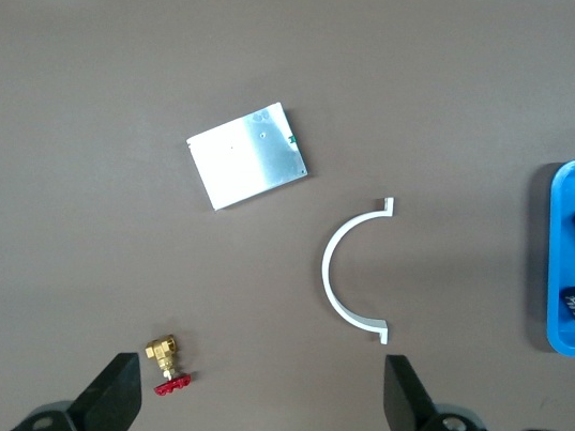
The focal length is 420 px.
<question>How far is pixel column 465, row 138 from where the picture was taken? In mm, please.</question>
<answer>560 mm</answer>
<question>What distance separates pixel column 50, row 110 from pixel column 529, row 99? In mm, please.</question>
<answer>653 mm</answer>
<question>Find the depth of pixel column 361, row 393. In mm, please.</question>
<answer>591 mm</answer>
